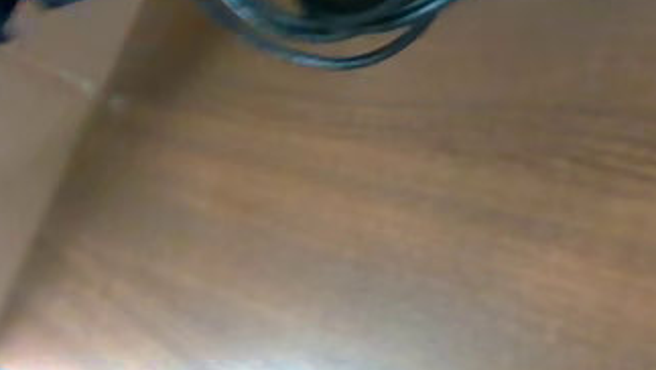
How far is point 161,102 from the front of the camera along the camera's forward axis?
882 millimetres

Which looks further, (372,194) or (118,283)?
(118,283)

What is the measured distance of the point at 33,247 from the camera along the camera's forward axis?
988 mm

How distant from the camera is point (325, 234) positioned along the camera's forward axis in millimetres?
584

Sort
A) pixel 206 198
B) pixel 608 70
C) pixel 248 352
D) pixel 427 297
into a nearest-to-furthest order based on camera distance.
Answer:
pixel 608 70 → pixel 427 297 → pixel 248 352 → pixel 206 198

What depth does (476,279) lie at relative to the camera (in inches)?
18.08

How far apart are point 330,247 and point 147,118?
413mm

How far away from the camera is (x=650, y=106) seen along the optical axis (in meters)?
0.409

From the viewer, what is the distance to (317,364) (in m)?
0.538

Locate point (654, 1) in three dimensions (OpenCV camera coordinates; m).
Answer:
(0.229, -0.130, 0.434)

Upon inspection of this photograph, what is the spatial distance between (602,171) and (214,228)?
416 mm

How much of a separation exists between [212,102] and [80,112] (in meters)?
0.293

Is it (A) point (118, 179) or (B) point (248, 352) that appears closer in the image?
(B) point (248, 352)

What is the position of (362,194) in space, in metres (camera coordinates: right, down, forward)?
(0.031, 0.008, 0.571)

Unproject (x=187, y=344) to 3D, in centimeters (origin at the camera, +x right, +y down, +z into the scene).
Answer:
(-13.2, 15.5, 66.7)

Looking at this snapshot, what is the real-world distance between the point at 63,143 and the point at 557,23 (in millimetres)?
741

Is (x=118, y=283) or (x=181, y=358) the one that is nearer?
(x=181, y=358)

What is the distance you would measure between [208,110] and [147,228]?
0.151m

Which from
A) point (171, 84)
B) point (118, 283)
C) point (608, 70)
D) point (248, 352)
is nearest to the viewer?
point (608, 70)

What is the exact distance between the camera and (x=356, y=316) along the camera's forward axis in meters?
0.526

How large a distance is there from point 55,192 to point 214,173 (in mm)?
364

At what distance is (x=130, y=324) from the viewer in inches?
29.58

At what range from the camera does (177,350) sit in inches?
26.51
